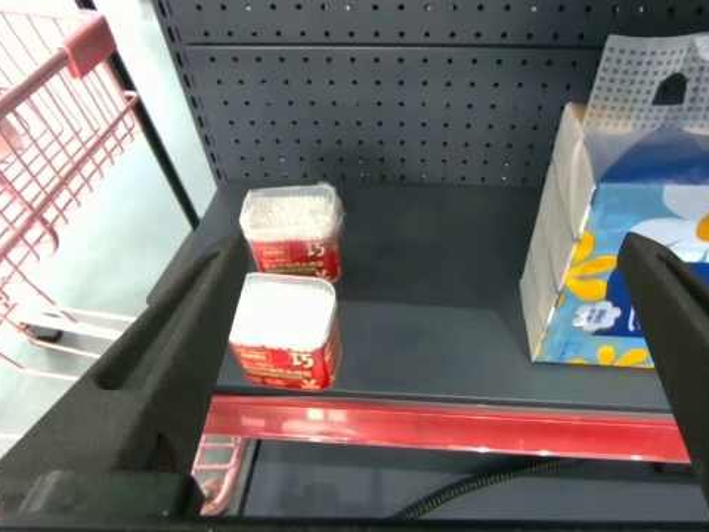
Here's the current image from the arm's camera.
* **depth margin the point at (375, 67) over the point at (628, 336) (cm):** 13.2
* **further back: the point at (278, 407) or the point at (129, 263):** point at (129, 263)
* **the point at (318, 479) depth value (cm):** 76.3
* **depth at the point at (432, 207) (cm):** 56.8
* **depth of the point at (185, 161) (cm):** 155.6
